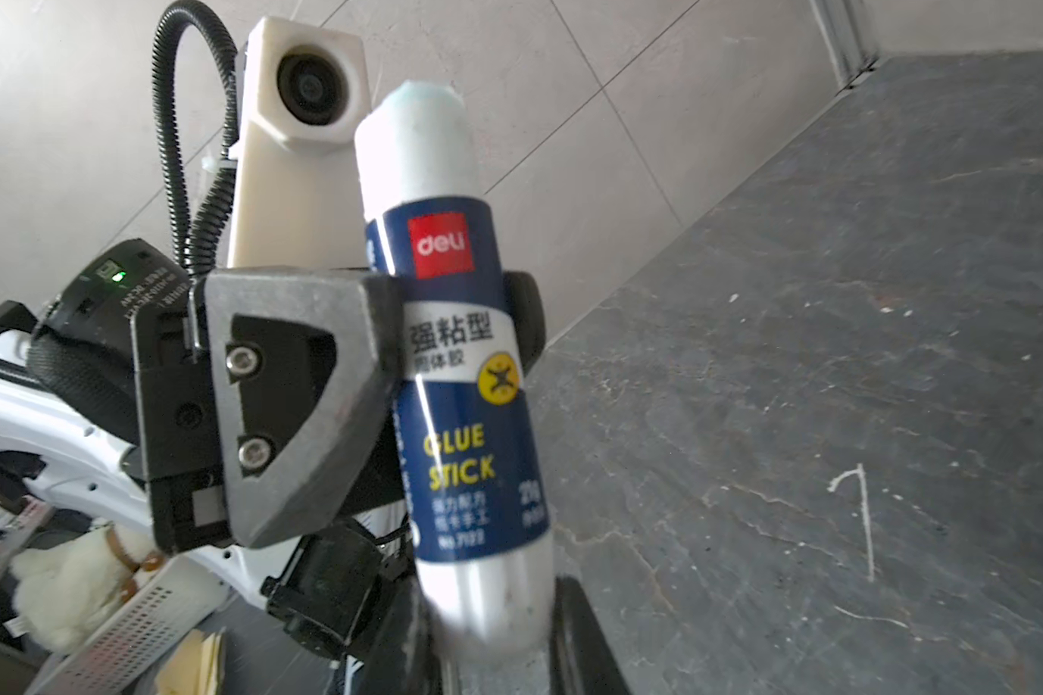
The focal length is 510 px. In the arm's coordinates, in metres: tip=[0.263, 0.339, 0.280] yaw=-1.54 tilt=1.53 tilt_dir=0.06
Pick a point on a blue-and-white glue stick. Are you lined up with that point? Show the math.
Blue-and-white glue stick: pixel (457, 423)
Going straight down, the gripper lands at: (490, 600)
Gap right in the picture: about 0.015 m (measured in the arm's xy plane; from this camera angle, the point appears left of the landing spot)
Gap up in the picture: about 0.007 m
Picture right, in the arm's axes = (cos(yaw), sin(yaw)) = (cos(-1.54), sin(-1.54)) = (0.031, -1.000)
Picture up, in the arm's axes = (-sin(yaw), cos(yaw)) = (1.000, 0.031)
Move = gap right * picture right + gap up * picture up = 0.015 * (0.031, -1.000) + 0.007 * (1.000, 0.031) = (0.007, -0.015) m
Target = tip + move = (0.263, 0.339) + (0.007, -0.015) = (0.270, 0.324) m
Length of the move = sqrt(0.007^2 + (-0.015)^2) = 0.017 m
Lined up (within 0.02 m)? 0.017 < 0.02, so yes
